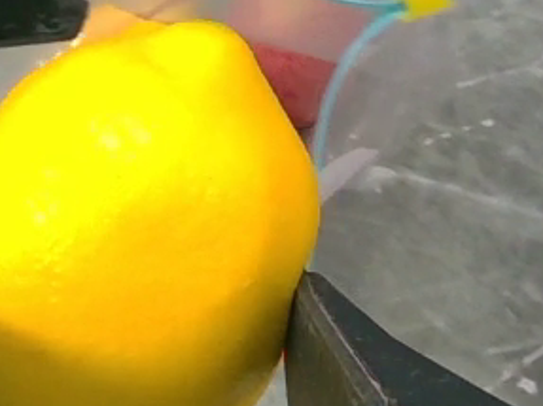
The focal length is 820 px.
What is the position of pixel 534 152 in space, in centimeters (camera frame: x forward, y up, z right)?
(41.7, 2.5, 12.6)

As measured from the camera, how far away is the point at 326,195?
0.43 meters

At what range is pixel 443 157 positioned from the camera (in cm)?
42.4

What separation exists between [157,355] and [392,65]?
0.34 meters

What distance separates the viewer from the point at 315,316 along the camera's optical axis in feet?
0.39

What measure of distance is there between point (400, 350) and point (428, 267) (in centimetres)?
31.1

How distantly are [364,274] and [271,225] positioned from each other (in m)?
0.29

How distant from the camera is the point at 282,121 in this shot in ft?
0.45

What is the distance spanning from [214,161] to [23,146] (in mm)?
29

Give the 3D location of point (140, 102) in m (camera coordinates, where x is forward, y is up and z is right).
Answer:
(0.122, 0.015, -0.020)

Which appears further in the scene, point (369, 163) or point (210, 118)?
point (369, 163)

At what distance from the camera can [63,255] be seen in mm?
117

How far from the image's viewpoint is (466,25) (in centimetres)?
44.1

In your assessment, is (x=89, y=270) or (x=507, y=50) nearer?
(x=89, y=270)

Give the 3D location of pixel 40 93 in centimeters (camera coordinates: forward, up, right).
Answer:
(12.6, 1.7, -3.6)

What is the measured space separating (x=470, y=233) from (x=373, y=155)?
61 mm

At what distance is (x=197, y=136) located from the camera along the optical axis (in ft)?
0.40

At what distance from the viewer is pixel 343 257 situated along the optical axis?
41.9 cm

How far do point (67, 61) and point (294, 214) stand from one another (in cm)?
4.4

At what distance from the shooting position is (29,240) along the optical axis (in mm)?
117
